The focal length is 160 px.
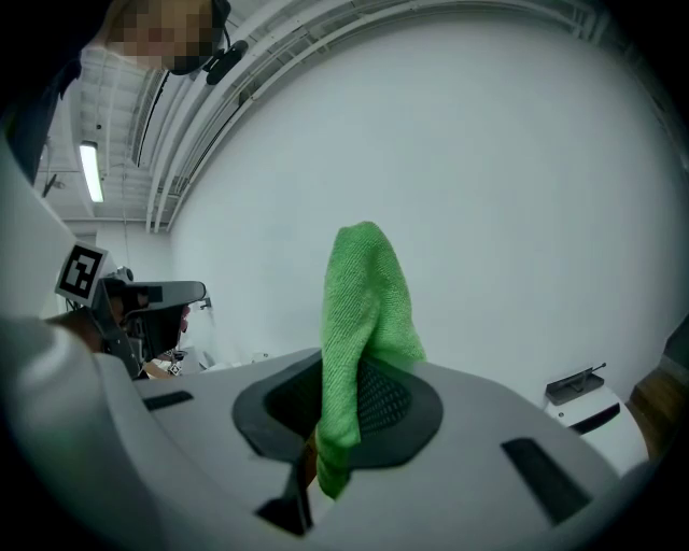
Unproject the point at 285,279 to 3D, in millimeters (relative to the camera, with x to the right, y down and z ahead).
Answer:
(-289, 43, 776)

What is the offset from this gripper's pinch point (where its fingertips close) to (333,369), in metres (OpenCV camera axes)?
(0.000, 0.007, -0.017)

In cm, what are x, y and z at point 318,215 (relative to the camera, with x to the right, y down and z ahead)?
(-11.2, -23.6, 67.2)

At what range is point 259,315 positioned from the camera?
90.0cm

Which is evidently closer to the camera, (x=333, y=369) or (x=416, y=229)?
(x=333, y=369)

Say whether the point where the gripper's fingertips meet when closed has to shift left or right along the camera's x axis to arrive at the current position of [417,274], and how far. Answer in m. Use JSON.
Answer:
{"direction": "right", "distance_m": 0.249}

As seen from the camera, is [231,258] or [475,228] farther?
[231,258]

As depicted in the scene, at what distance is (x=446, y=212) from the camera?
45.7cm

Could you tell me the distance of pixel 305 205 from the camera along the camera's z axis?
69.9cm

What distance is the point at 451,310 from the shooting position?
0.466m

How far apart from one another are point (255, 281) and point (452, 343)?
101.0cm

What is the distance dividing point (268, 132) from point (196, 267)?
1.541 m

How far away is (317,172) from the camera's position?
0.663m

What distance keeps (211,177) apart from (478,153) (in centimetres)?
202.3

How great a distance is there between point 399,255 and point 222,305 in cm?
138.2

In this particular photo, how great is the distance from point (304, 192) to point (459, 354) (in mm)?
910

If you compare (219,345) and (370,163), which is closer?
(370,163)

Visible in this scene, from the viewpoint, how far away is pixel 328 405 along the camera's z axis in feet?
0.280

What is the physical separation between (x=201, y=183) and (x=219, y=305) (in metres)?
1.382

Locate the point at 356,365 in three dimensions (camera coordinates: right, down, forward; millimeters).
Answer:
(8, 59, 93)

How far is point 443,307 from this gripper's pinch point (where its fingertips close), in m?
0.502

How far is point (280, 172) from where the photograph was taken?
76.7cm

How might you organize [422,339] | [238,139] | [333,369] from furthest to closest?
1. [238,139]
2. [422,339]
3. [333,369]

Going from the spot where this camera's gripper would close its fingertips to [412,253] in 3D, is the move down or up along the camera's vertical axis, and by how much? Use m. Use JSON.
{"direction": "up", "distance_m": 0.110}

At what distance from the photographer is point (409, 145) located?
0.483 m

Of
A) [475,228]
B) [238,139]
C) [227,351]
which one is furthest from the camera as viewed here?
[227,351]

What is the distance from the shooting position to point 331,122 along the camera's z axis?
24.26 inches
